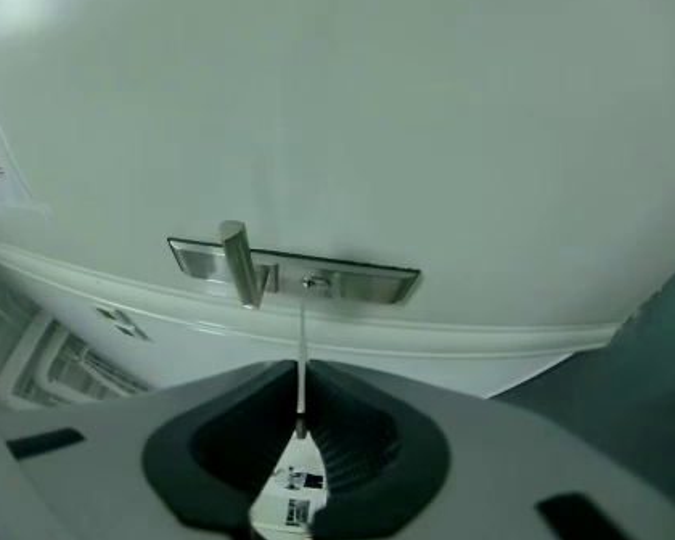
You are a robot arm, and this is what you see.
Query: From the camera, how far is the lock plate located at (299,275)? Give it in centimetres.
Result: Approx. 30.6 cm
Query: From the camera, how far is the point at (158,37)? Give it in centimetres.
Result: Approx. 10.5 cm
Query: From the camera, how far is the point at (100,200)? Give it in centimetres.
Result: Approx. 22.1 cm
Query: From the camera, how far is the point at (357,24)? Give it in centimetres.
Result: Approx. 11.6 cm
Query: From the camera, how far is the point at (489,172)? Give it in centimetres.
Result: Approx. 20.1 cm
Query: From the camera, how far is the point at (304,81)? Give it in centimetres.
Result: Approx. 14.6 cm
